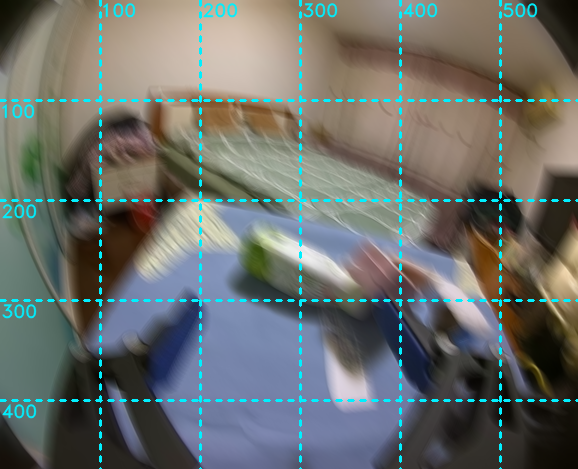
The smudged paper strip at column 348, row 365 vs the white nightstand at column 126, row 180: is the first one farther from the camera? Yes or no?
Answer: no
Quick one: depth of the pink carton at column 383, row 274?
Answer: Maybe 0.188 meters.
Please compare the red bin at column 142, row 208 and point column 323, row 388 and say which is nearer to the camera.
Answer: Closer: point column 323, row 388
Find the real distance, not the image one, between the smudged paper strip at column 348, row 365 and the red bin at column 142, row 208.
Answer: Looks like 1.753 meters.
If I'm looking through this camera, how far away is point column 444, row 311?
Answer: Close to 0.237 meters.
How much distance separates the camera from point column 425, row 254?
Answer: It's roughly 0.380 meters from the lens.
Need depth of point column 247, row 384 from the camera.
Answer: Its depth is about 0.154 meters.
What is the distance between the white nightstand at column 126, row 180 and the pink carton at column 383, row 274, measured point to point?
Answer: I get 1.895 meters.
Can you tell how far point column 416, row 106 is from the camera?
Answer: Estimated at 2.254 meters.
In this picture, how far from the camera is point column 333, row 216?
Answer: Depth: 0.929 meters.
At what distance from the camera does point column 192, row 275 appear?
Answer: 0.245 meters from the camera.
